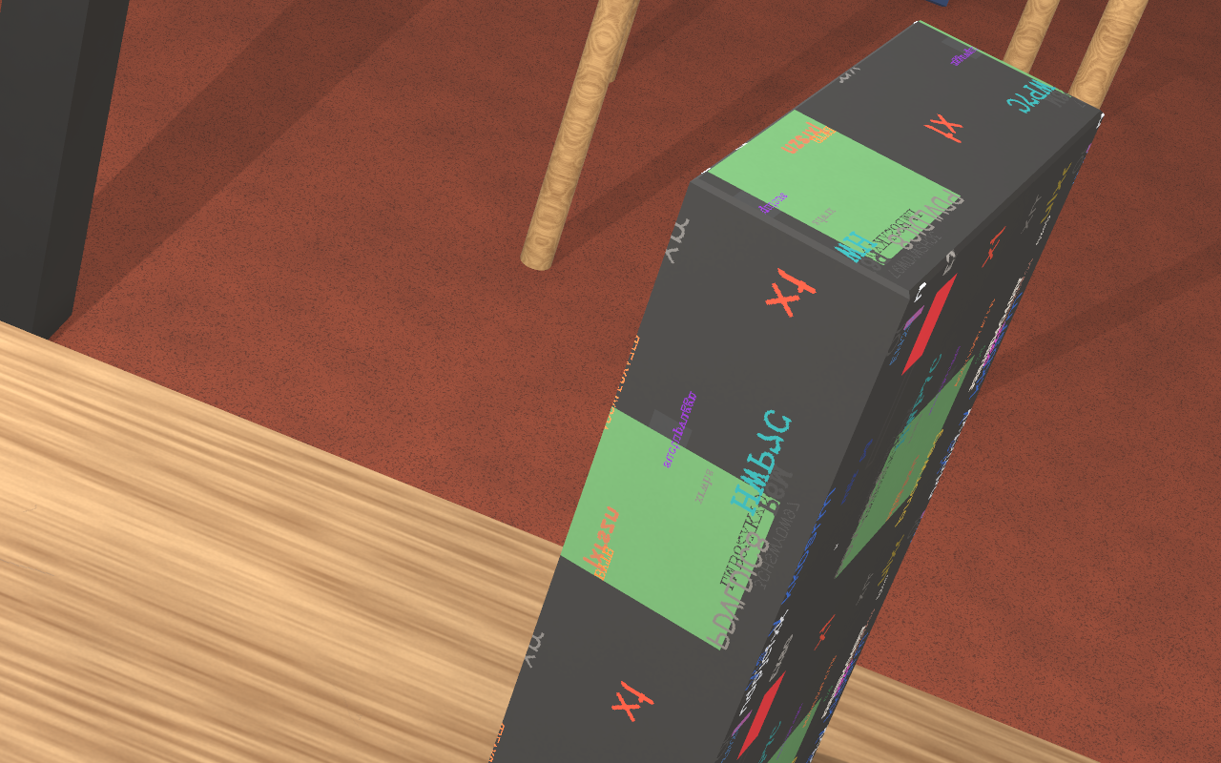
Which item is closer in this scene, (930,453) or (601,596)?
(601,596)

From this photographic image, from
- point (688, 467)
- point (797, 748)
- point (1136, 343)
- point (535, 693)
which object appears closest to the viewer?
point (688, 467)

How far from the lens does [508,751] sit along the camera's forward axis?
429 millimetres

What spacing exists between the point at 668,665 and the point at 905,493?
67 mm

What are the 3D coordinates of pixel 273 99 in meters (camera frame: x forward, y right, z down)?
(2.155, -0.305, -0.255)

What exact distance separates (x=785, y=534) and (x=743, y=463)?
0.013 metres

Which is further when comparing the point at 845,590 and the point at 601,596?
the point at 845,590

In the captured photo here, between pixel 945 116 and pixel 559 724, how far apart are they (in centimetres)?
12.6

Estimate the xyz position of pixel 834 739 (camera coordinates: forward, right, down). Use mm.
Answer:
(537, 50, 81)

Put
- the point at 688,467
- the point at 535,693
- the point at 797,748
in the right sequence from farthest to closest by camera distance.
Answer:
1. the point at 797,748
2. the point at 535,693
3. the point at 688,467

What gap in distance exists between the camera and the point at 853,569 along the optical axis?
434 mm

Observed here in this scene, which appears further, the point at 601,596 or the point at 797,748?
the point at 797,748

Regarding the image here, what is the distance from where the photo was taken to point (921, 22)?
0.435 meters

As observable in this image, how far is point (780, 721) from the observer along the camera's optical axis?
0.449 metres

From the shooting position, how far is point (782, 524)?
1.247 feet

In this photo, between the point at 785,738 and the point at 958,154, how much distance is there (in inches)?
5.15

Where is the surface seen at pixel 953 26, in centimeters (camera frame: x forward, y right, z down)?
(271.8, 39.1, -40.6)

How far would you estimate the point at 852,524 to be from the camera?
1.339 feet

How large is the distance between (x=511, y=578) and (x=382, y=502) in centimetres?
3.7

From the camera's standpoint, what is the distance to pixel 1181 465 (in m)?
2.080

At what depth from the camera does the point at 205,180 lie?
2014mm

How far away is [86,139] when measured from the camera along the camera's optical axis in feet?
5.506

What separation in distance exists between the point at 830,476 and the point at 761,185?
0.153 feet
